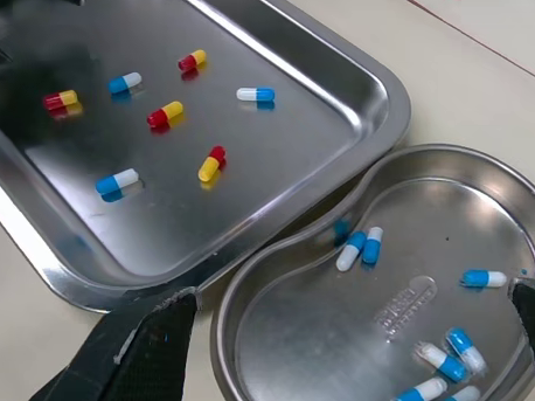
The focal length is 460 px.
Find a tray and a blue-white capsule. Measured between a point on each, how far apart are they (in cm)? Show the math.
Tray: at (313, 340), depth ≈ 19.9 cm
Blue-white capsule: at (458, 338), depth ≈ 19.9 cm
Difference in the image plane ≈ 6.3 cm
Depth difference = 19.9 - 19.9 = 0.0 cm
Straight-line distance = sqrt(difference in the image plane^2 + depth difference^2) = sqrt(6.3^2 + 0.0^2) = 6.3 cm
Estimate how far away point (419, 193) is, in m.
0.24
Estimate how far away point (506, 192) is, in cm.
22.9
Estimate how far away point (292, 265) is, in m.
0.21
